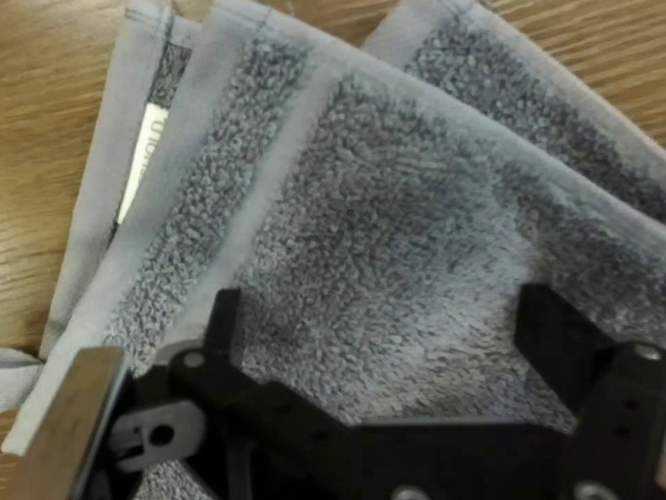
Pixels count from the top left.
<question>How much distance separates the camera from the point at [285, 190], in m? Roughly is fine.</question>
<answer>0.16 m</answer>
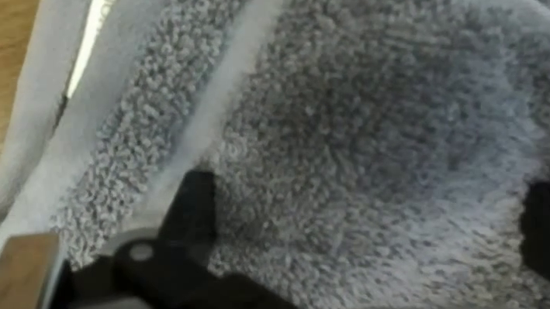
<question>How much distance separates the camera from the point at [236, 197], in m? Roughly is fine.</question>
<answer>0.16 m</answer>
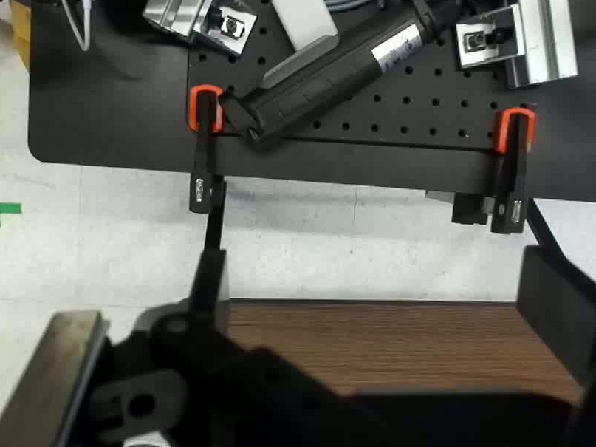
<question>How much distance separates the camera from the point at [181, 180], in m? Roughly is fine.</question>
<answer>1.19 m</answer>
